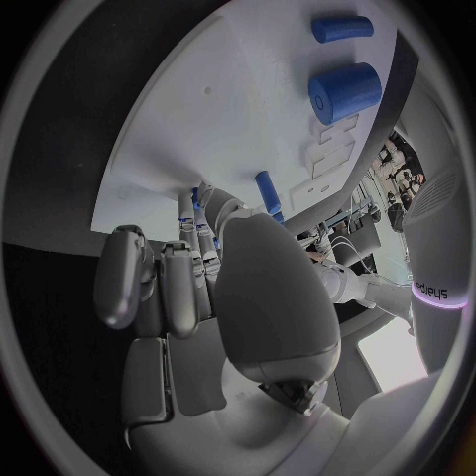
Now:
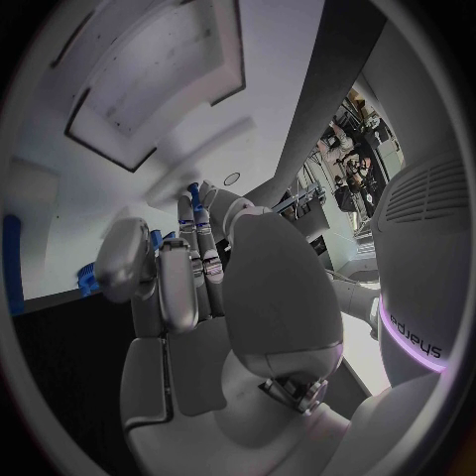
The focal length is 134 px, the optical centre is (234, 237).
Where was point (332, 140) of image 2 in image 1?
[384, 153]
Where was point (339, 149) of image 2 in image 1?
[391, 163]
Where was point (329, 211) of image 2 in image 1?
[382, 230]
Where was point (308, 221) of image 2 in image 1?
[360, 237]
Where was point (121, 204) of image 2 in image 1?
[282, 191]
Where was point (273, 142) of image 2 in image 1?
[345, 171]
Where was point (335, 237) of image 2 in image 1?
[386, 260]
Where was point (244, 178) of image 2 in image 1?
[327, 190]
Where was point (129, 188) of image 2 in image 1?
[290, 185]
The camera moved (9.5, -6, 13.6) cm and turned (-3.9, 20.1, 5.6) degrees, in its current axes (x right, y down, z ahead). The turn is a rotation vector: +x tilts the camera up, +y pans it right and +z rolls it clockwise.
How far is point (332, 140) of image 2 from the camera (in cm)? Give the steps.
Same point in image 1: (384, 153)
Lens distortion: too large to triangulate
Depth by eye ≈ 199.1 cm
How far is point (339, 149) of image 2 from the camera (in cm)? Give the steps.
Same point in image 1: (391, 163)
Lens distortion: too large to triangulate
Depth by eye ≈ 186.6 cm
